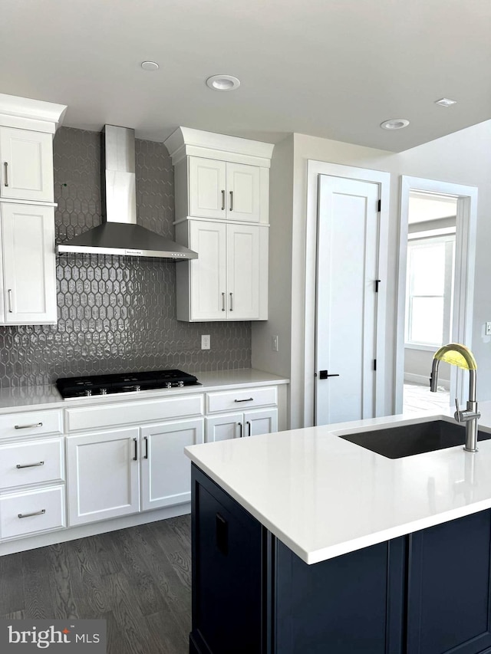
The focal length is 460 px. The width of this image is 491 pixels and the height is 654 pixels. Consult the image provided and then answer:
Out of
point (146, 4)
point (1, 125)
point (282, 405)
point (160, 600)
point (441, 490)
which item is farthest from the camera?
point (282, 405)

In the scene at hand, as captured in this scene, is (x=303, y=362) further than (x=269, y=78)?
Yes

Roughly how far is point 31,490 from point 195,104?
2.52 metres

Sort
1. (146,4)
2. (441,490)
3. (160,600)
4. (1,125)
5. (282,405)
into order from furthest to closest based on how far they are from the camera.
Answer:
(282,405)
(1,125)
(160,600)
(146,4)
(441,490)

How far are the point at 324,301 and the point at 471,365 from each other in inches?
71.5

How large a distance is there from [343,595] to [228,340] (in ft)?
8.66

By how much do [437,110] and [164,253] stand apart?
78.1 inches

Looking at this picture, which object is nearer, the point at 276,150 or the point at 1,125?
the point at 1,125

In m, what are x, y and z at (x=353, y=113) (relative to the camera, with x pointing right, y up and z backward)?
(0.70, 1.39, -3.02)

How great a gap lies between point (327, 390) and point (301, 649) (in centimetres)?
232

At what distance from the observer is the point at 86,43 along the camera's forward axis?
2166 mm

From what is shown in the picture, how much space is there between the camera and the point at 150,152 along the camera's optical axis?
353 cm

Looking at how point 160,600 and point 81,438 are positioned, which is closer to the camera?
point 160,600

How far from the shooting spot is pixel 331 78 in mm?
2529

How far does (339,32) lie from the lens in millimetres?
2086

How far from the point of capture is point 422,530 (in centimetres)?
151

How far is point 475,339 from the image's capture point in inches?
174

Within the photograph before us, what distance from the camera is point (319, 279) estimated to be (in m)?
3.48

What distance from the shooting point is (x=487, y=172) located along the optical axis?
4355 mm

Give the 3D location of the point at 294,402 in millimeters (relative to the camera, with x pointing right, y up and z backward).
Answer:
(366, -571, -3482)

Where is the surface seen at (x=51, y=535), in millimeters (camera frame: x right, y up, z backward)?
(-1183, -1275, -2828)

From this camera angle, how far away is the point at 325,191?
3.48 metres

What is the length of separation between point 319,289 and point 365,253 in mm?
552
